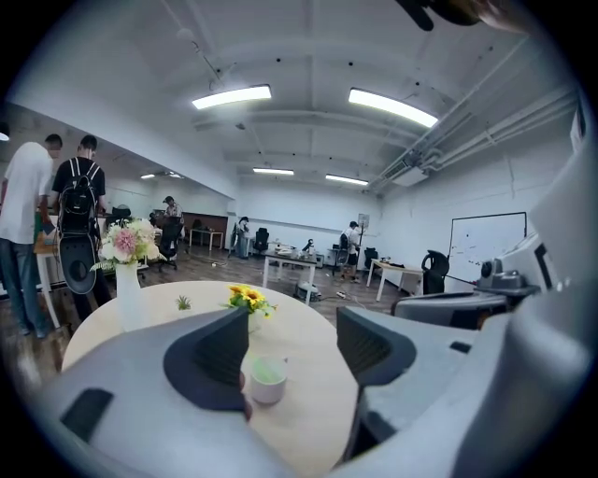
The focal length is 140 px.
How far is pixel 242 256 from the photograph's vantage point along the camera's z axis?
444.5 centimetres

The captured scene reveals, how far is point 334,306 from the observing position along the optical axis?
210.7 centimetres

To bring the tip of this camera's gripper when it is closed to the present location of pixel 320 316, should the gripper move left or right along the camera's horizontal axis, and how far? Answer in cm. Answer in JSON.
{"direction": "right", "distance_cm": 11.0}

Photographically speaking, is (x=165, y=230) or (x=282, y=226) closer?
(x=165, y=230)

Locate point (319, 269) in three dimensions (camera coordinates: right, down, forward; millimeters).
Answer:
(720, 1027, 4469)

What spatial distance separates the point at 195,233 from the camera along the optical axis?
195.82 inches

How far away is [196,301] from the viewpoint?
552 mm

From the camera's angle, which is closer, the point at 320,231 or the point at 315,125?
the point at 315,125

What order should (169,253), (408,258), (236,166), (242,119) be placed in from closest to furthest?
(242,119), (169,253), (408,258), (236,166)

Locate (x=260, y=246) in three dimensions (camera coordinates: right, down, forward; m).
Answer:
(-1.300, 0.290, 4.884)

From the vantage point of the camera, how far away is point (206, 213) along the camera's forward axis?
16.033 ft

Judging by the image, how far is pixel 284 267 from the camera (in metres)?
4.207

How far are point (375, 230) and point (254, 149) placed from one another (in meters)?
4.748

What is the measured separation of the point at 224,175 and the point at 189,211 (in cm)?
224.1

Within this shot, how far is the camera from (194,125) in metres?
2.289

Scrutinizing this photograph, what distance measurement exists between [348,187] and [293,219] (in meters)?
2.270

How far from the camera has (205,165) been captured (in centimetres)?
308.8

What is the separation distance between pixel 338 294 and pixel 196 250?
459.1 cm

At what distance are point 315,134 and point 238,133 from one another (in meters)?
1.886

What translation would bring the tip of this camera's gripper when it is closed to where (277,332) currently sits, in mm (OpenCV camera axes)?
(-84, 312, 367)

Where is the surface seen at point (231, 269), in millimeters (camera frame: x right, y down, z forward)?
(-1591, 767, 3190)

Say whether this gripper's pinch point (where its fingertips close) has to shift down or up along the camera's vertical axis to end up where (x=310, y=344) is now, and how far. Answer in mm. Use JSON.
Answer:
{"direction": "down", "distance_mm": 331}

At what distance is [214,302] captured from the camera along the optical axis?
22.97 inches

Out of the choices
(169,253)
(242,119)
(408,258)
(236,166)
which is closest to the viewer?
(242,119)

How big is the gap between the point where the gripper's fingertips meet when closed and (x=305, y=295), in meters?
2.339

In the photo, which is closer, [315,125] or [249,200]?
[315,125]

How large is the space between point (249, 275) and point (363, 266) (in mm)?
3750
